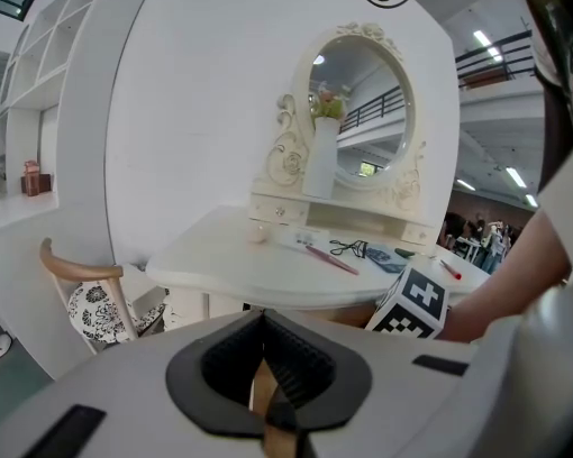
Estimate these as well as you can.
**What's the distance to the surface at x=180, y=213 from the camera position in inches? Leave out the unit.**
22.7

**How far would I have to move to get from the surface at x=238, y=76 to the surface at x=364, y=256 in a straight line in inches? Leave out the unit.**
26.4

**Which has more distance from the camera: the surface at x=364, y=256 or the surface at x=138, y=216?**
surface at x=138, y=216

